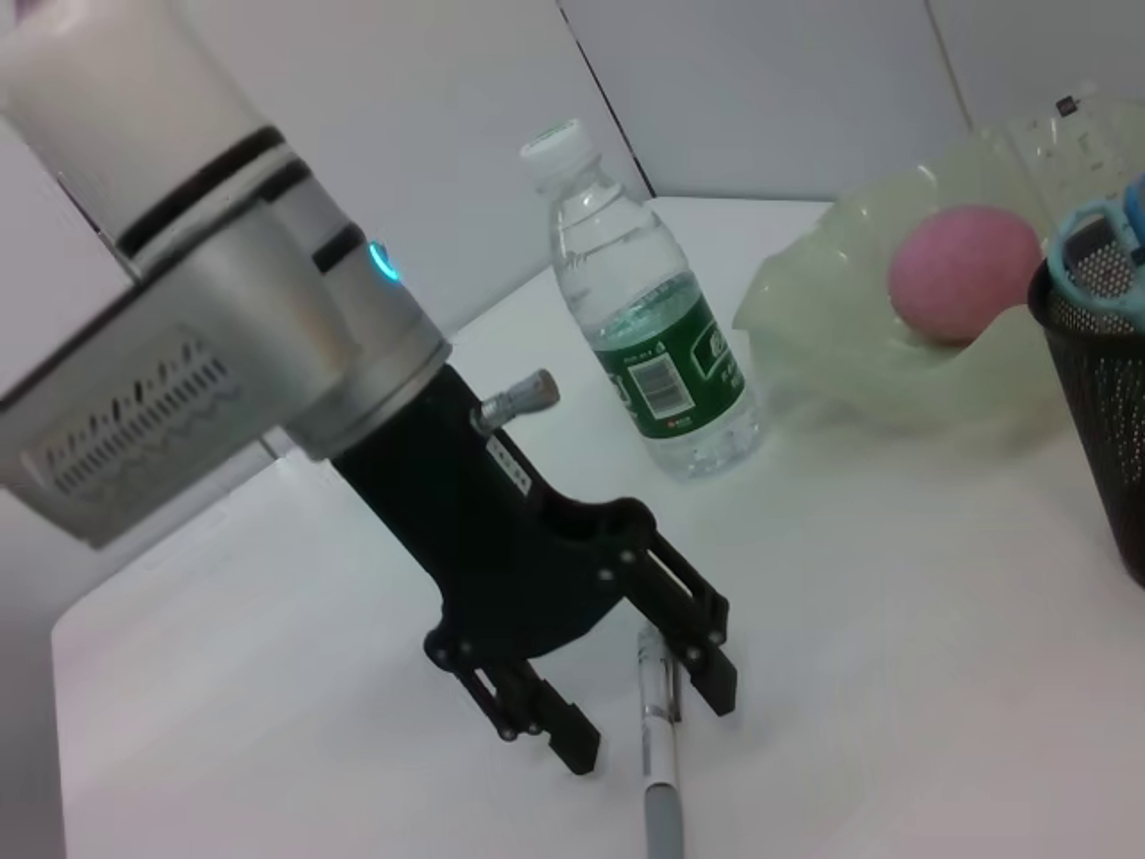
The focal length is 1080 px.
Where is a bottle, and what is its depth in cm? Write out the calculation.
Location: (630, 287)
Edges: (551, 130), (720, 469)
Span in the image = √((720 - 551)² + (469 - 130)²) = 379 px
Physical span ≈ 17.9 cm
Depth = focal length × physical span / span in the image = 1080 × 17.9 / 379 = 51.0 cm
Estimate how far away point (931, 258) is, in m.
0.494
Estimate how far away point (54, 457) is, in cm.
28.5
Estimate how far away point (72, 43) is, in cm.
26.3
